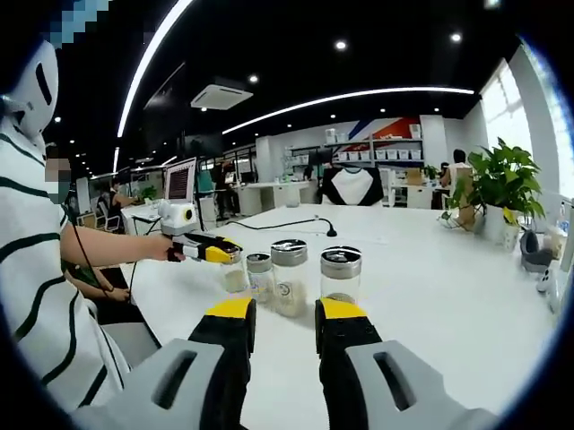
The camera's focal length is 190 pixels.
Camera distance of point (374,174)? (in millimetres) 1285
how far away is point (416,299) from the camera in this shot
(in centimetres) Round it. 26
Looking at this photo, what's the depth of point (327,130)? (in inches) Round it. 194
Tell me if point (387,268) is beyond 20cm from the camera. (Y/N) Y.
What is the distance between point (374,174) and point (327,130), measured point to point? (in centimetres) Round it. 425
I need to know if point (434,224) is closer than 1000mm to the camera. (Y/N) Y.
